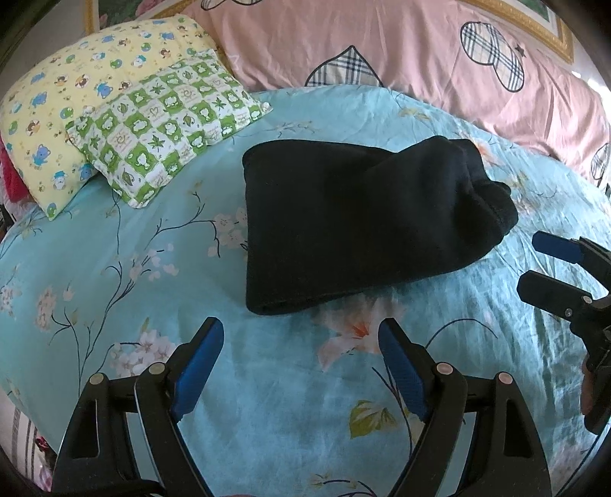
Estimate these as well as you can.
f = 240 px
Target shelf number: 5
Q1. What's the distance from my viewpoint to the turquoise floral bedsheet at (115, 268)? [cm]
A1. 20.6 cm.

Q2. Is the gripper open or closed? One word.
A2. Open

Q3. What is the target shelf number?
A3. The target shelf number is 5.

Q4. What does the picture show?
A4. A folded black cloth item lies on a blue floral bedsheet, with patterned pillows and pink fabric behind it and gripper jaws in front.

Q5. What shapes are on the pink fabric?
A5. The pink fabric has plaid heart shapes on it.

